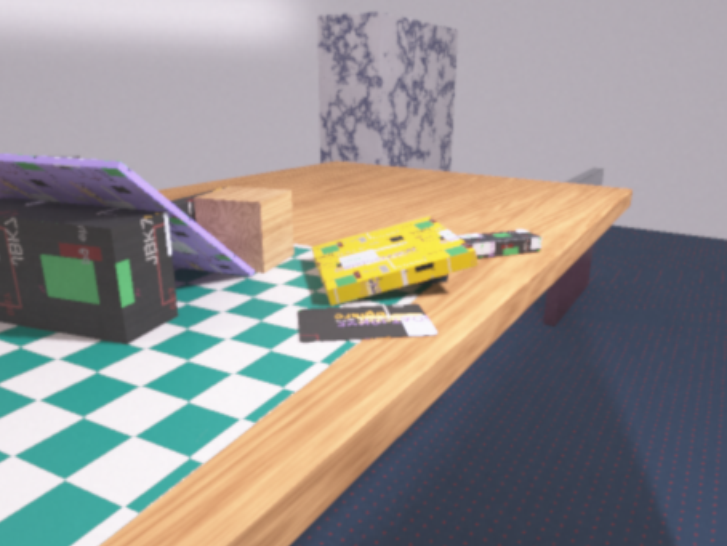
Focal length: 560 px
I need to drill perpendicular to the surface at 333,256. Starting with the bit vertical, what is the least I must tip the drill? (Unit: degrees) 12°
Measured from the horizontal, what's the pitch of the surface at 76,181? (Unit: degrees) 38°
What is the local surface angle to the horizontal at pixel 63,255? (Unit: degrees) 90°
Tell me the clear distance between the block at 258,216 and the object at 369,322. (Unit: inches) 4 inches
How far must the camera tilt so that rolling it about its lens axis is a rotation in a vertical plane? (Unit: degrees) 18°
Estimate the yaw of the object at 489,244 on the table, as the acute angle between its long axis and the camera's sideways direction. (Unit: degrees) 21°
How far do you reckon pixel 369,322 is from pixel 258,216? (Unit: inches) 6 inches
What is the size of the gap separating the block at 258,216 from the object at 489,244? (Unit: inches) 6 inches
